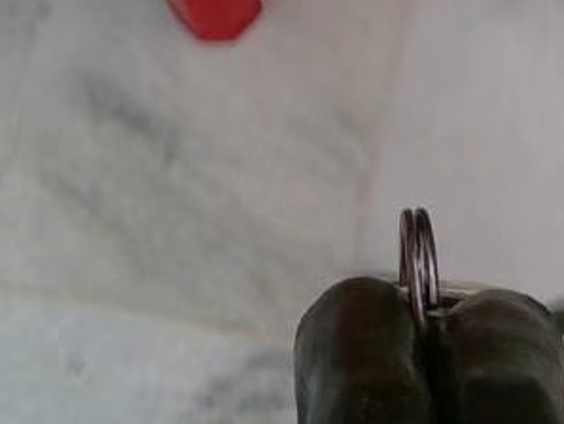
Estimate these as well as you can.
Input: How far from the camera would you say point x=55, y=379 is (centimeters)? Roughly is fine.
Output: About 64 centimeters.
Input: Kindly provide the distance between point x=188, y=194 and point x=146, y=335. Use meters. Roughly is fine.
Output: About 0.12 meters.
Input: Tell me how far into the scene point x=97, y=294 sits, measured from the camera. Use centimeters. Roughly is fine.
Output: About 65 centimeters.
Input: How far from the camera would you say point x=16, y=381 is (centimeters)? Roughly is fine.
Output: About 64 centimeters.
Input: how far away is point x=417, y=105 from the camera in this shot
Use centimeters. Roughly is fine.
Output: About 64 centimeters.
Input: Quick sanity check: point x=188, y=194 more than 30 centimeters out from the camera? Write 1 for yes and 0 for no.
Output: 1
